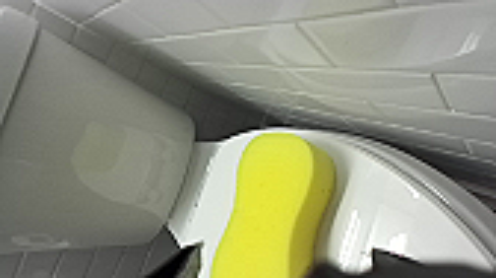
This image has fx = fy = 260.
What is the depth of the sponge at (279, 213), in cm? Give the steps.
True size ≈ 10.6 cm
Edges: (235, 201), (318, 224)
Size in the image = √((318 - 235)² + (224 - 201)²) = 86 px
Distance from the camera = focal length · true size / size in the image = 260 · 10.6 / 86 = 32.0 cm
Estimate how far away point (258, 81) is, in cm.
42.4
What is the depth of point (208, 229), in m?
0.496
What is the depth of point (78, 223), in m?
0.485
